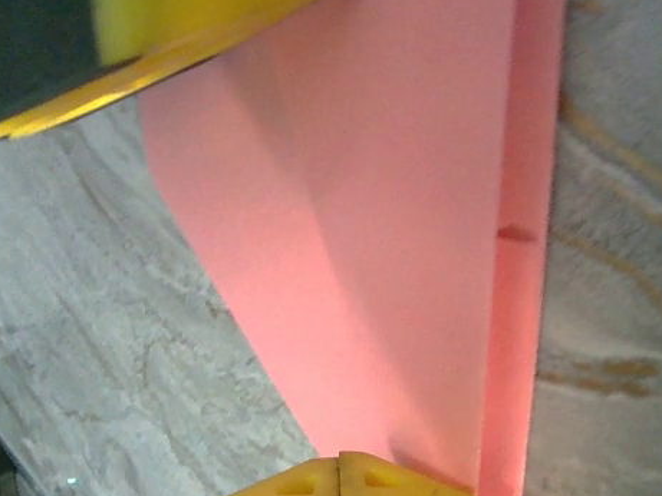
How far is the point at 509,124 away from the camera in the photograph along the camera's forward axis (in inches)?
2.94

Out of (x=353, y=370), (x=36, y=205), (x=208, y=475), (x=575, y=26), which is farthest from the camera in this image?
(x=36, y=205)

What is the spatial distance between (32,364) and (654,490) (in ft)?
0.802

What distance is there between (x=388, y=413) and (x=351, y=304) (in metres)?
0.021

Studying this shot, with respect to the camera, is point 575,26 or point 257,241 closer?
point 575,26

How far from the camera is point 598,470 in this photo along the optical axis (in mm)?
78

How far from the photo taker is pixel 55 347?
21.8 cm

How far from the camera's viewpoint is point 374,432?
0.348 feet

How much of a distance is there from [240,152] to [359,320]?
41mm

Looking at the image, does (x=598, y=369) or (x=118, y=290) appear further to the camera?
(x=118, y=290)

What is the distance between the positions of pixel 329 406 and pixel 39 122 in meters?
0.073

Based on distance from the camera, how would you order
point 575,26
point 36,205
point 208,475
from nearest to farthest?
1. point 575,26
2. point 208,475
3. point 36,205

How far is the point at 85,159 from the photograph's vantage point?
16.0 cm

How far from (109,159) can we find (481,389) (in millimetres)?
114

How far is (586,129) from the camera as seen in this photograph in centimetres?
6.9

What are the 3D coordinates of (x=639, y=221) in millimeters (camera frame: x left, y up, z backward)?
(-37, 3, -67)

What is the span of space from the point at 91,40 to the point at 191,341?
0.098 metres

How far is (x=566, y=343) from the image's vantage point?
3.04 inches

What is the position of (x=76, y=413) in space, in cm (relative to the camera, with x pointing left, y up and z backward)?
(10.2, -6.7, -22.1)

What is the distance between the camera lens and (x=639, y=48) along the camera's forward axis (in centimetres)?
6.3

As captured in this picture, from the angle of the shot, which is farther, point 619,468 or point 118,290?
point 118,290

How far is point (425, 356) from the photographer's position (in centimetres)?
9.3

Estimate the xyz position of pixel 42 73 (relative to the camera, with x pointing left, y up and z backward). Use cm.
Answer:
(3.2, 1.9, -6.2)
